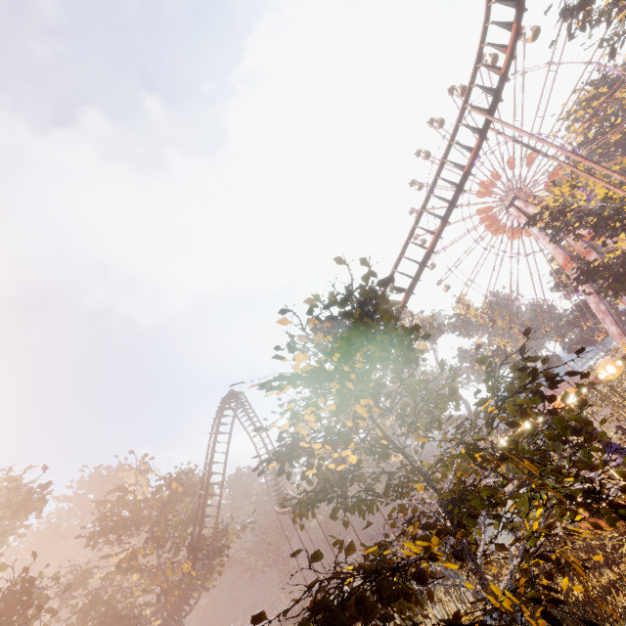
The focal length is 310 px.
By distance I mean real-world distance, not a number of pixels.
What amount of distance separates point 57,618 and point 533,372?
138ft

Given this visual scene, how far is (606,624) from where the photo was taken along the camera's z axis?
6988mm

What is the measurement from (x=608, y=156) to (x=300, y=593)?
103 metres

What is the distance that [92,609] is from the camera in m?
25.1

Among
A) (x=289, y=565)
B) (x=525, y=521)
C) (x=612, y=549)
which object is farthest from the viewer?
(x=289, y=565)

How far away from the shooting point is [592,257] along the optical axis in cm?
4431

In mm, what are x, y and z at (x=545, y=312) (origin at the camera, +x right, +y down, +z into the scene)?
(58818, -124, 79250)

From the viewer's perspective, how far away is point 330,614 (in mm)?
3096

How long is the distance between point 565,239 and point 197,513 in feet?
190

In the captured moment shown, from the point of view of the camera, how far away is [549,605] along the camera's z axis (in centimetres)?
272

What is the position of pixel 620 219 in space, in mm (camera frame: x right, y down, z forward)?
(23403, -7107, 23812)

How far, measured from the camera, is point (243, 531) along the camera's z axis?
117 ft

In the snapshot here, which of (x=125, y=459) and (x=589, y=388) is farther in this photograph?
(x=125, y=459)

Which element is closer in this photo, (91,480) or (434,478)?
(434,478)

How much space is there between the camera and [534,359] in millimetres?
5109

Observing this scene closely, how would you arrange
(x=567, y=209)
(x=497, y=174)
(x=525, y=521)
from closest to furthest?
(x=525, y=521), (x=567, y=209), (x=497, y=174)

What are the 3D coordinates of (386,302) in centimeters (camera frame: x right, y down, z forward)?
(130, -18, 550)

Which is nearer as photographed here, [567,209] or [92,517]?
[567,209]

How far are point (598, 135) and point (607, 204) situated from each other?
48.3 m

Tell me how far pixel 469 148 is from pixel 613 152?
71694 mm

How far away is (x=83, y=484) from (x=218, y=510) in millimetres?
61258

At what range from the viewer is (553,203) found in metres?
33.6

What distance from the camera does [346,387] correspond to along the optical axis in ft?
15.9
